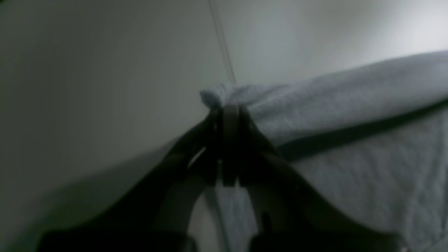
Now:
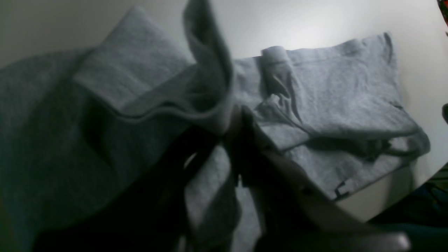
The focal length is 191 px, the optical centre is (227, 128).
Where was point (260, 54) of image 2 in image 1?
out of view
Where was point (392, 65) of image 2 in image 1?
out of view
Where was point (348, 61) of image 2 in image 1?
out of view
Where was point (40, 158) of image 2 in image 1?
out of view
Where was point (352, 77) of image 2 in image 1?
out of view
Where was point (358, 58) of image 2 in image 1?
out of view
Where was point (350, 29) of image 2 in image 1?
out of view
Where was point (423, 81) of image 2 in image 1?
out of view
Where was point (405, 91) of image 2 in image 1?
out of view
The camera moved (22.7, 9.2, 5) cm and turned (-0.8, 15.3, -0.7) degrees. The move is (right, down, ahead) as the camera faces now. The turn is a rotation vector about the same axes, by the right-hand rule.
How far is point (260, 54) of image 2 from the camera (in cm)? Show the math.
Match in image 1: out of view, so can't triangulate
Depth ≈ 23.1 cm
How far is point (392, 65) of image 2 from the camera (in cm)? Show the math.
Match in image 1: out of view, so can't triangulate
Depth ≈ 30.6 cm
